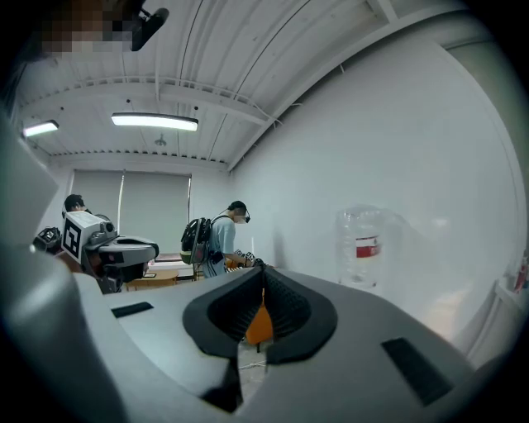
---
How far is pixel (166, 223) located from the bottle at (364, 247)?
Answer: 10.7 ft
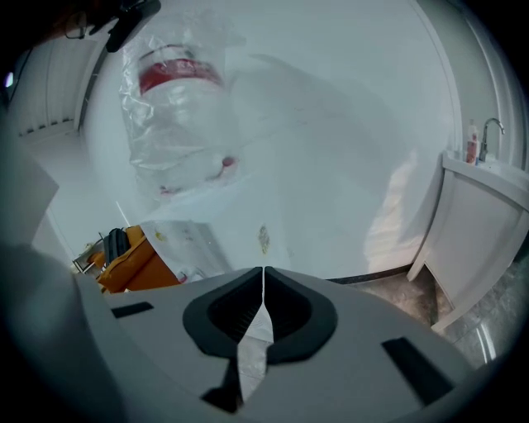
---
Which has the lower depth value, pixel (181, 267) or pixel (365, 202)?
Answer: pixel (181, 267)
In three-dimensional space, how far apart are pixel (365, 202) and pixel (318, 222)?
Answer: 0.7 ft
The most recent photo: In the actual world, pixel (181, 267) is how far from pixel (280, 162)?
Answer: 1.4 ft
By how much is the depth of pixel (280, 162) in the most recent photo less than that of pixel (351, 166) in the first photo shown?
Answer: 1.3 ft
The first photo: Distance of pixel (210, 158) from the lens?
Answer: 9.0 ft
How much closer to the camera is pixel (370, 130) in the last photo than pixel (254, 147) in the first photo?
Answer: 6.0 ft
